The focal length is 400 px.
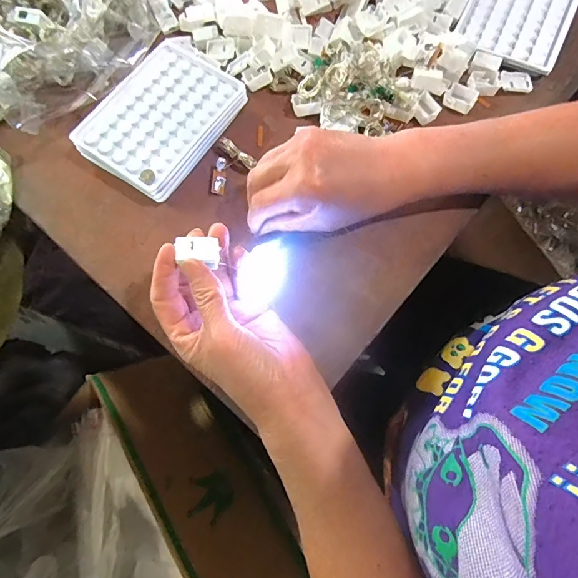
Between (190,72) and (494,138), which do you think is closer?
(494,138)

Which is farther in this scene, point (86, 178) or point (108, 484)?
point (108, 484)

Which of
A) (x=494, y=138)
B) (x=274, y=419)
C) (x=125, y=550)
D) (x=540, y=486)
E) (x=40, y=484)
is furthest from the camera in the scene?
(x=125, y=550)

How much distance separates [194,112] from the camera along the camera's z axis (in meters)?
0.35

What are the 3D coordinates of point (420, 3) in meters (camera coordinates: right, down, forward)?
(0.123, -0.268, 0.379)

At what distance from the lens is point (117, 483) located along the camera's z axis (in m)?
0.57

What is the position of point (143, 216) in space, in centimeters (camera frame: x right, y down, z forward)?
(-12.6, -6.3, 35.0)

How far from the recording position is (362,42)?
379 millimetres

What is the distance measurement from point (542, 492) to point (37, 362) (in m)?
0.77

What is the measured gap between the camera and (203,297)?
24.9 cm

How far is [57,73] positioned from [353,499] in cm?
45.1

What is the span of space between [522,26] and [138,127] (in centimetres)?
37.0

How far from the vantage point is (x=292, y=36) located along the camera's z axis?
36.7 cm

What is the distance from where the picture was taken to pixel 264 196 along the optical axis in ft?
0.93

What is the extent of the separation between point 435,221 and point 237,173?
0.17 metres

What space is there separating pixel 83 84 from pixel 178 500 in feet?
1.59

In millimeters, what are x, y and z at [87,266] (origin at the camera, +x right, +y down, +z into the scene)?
(-170, -19, 339)

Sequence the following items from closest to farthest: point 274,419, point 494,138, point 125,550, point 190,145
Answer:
point 274,419 → point 494,138 → point 190,145 → point 125,550

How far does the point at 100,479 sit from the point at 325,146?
1.835 feet

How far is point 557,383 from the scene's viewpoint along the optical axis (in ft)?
0.69

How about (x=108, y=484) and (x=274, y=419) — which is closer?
(x=274, y=419)

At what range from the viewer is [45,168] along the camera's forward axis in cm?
37.1

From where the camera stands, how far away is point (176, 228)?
0.34m
